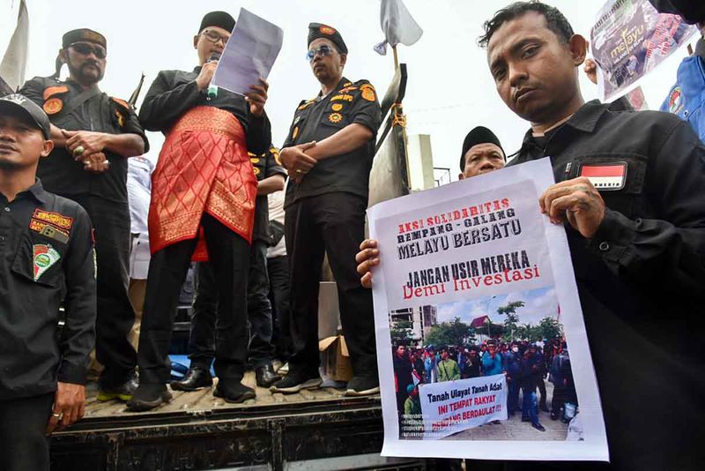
Measured from the camera, the cardboard box seen at (336, 358) is 8.1 feet away.
